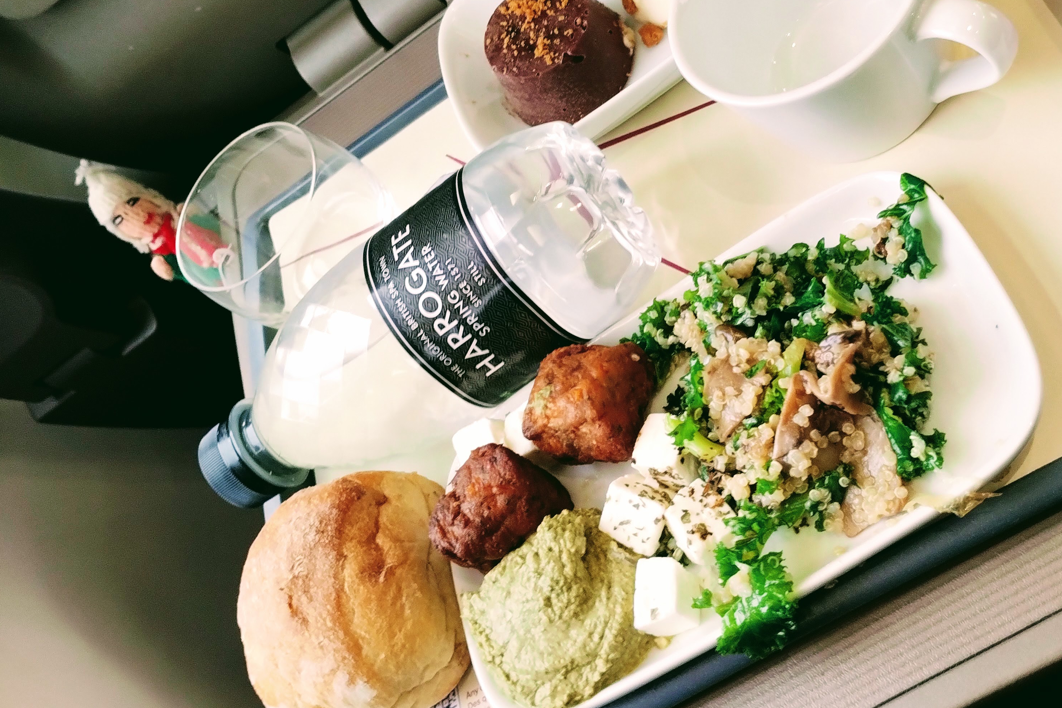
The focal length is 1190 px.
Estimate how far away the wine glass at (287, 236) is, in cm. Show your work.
Endpoints: (197, 288), (345, 148)
Physical span ≈ 7.2 cm
Span in pixels = sqrt((345 - 197)^2 + (288 - 148)^2) = 204 px
Depth = focal length * physical span / span in pixels = 1190 * 7.2 / 204 = 42.0 cm
